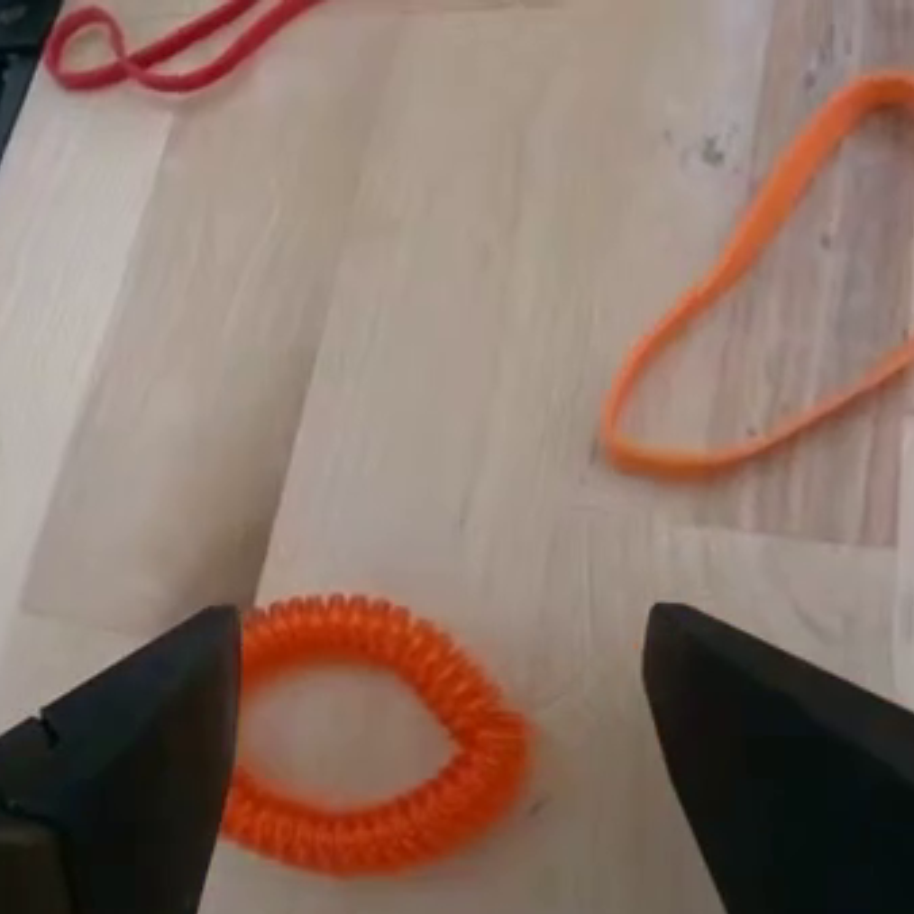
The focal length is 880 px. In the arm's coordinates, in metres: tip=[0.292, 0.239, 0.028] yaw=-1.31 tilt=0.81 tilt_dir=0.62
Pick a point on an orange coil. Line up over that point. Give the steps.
Orange coil: at (377, 731)
Going straight down, the gripper lands at: (484, 672)
Offset right in the image ≈ -0.018 m
Offset up in the image ≈ -0.008 m
Image right, in the arm's axes = (cos(yaw), sin(yaw)) = (cos(-1.31), sin(-1.31)) = (0.258, -0.966)
Image up, in the arm's axes = (-sin(yaw), cos(yaw)) = (0.966, 0.258)
Move = offset right * image right + offset up * image up = -0.018 * (0.258, -0.966) + (-0.008) * (0.966, 0.258) = (-0.012, 0.015) m
Goal = tip + move = (0.292, 0.239) + (-0.012, 0.015) = (0.280, 0.254) m
Distance to move = sqrt((-0.012)^2 + 0.015^2) = 0.019 m
Lined up to begin with (within 0.02 m)? 0.019 < 0.02, so yes
